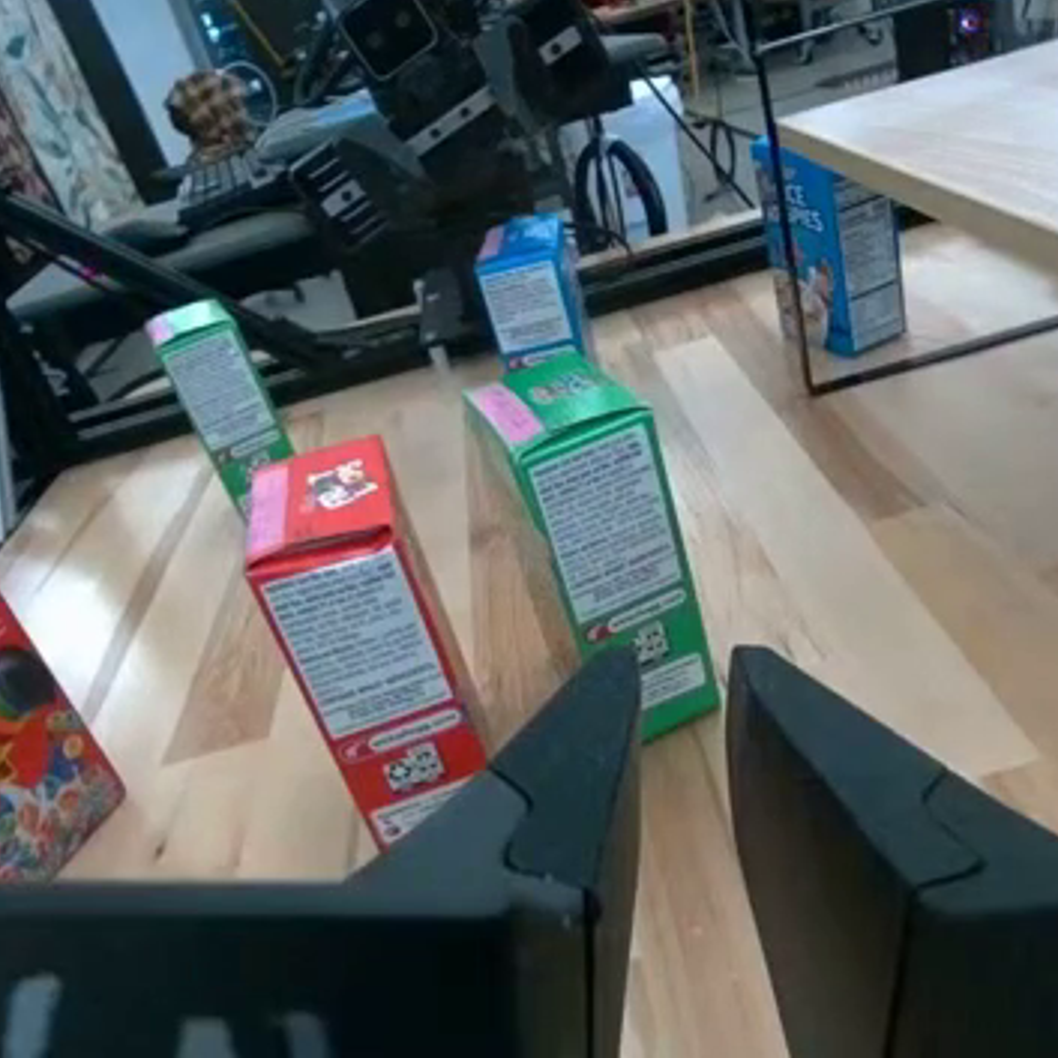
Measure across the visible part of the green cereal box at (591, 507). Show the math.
Real size ≈ 13.3 cm
Opposite edges: (536, 363), (674, 724)
Size in the image = √((674 - 536)² + (724 - 363)²) = 386 px
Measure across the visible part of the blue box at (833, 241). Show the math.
Real size ≈ 7.4 cm
Opposite edges: (768, 252), (898, 232)
Size in the image = √((898 - 768)² + (252 - 232)²) = 132 px
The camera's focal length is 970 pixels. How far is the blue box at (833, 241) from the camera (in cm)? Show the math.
Depth = focal length · real size / size in the image = 970 · 7.4 / 132 = 54.4 cm
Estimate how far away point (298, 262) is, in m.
1.14
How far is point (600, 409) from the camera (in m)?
0.29
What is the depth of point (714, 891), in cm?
27.9
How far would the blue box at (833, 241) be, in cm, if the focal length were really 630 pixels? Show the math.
Depth = focal length · real size / size in the image = 630 · 7.4 / 132 = 35.3 cm
